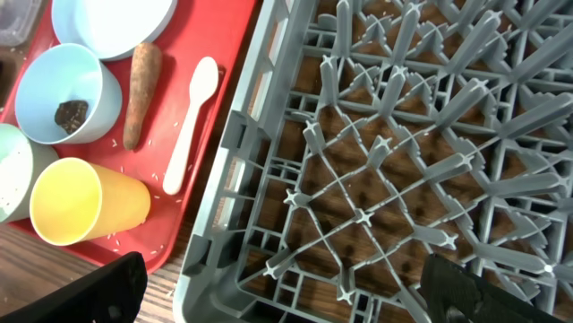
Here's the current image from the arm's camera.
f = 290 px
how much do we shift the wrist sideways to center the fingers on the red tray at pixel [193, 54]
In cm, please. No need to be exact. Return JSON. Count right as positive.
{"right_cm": -11}

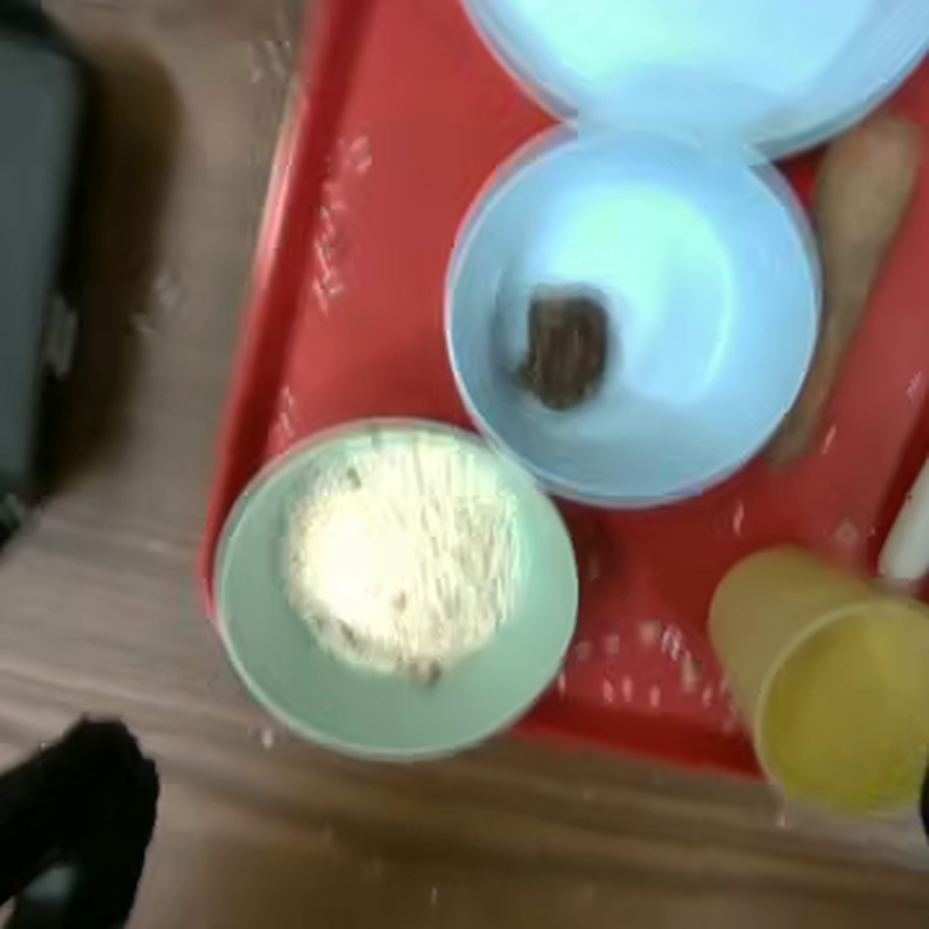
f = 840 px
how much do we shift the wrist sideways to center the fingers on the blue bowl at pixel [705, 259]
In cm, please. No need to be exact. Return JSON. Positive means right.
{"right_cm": 6}

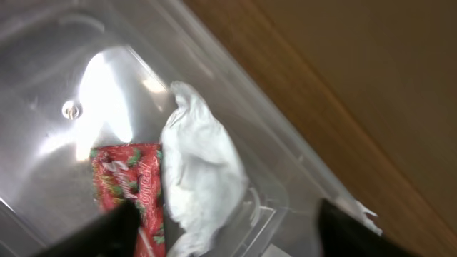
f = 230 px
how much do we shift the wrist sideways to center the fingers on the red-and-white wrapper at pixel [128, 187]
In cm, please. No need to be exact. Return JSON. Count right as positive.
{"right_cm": -8}

